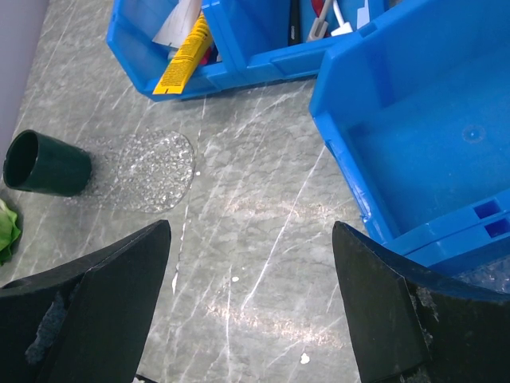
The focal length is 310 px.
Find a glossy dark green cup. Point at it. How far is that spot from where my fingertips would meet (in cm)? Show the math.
Where the fingertips would meet: at (249, 228), depth ≈ 14.9 cm
Glossy dark green cup: at (41, 163), depth ≈ 43.2 cm
Forward = object depth − fingertip depth = 43.2 − 14.9 = 28.3 cm
Right of the fingertips ≈ -30.0 cm
Down from the fingertips ≈ -5.4 cm
Distance = √(forward² + right² + down²) = √(28.3² + (-30.0)² + (-5.4)²) = 41.6 cm
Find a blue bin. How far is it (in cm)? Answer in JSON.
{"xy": [409, 107], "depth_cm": 30.0}
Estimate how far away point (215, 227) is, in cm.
37.6
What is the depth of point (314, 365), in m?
0.293
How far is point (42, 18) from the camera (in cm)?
73.9
